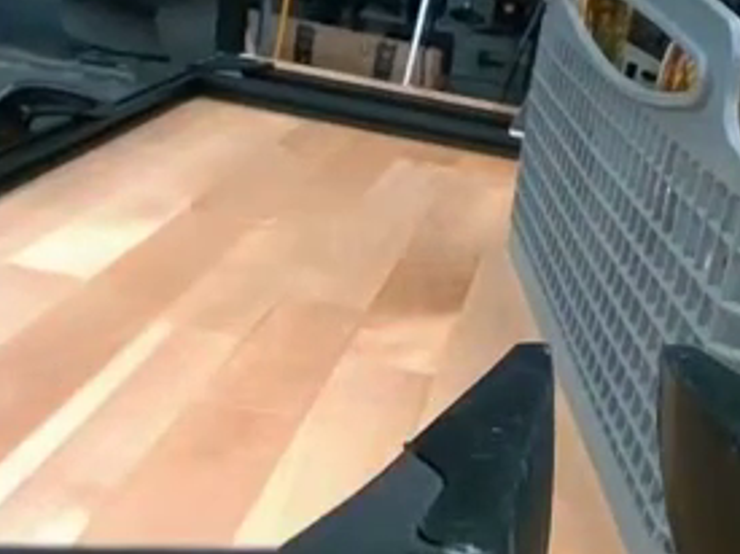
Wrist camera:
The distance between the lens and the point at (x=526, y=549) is 7cm.
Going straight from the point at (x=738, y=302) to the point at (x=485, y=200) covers 39cm.
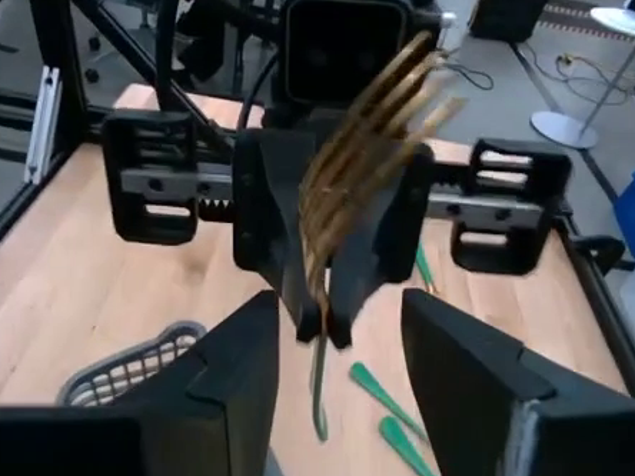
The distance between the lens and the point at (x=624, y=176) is 260cm.
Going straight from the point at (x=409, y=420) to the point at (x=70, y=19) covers 60cm.
